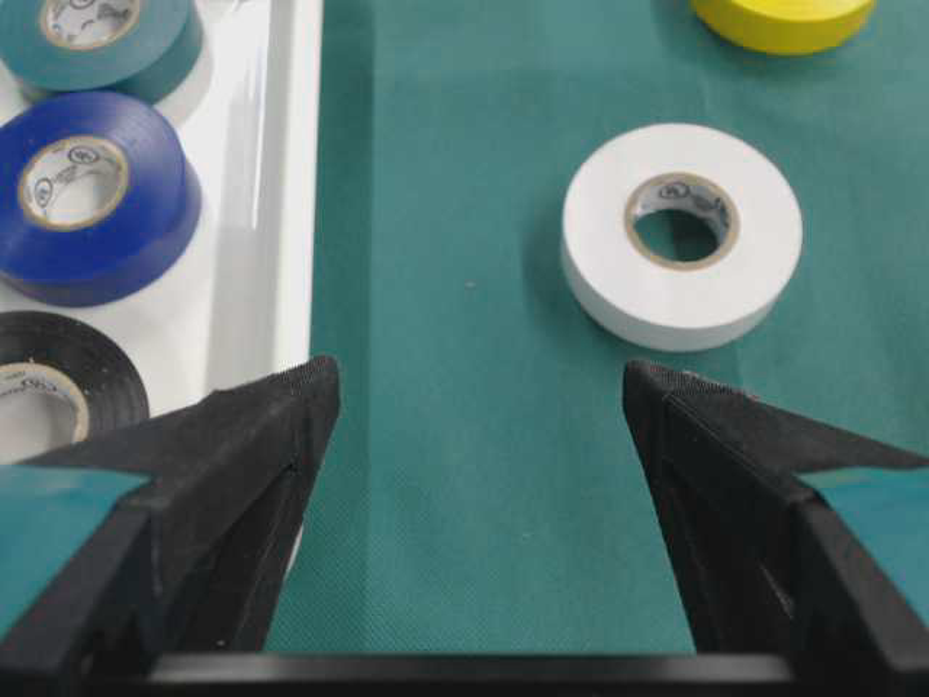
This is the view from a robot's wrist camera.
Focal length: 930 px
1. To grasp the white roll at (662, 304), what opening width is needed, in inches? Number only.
2.9
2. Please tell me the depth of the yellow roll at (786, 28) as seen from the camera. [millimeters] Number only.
331
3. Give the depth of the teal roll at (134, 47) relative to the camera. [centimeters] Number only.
33.3
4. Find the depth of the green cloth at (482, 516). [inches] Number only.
10.9
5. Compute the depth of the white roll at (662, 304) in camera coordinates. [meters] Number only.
0.284
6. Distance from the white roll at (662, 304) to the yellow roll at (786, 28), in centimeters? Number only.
12.5
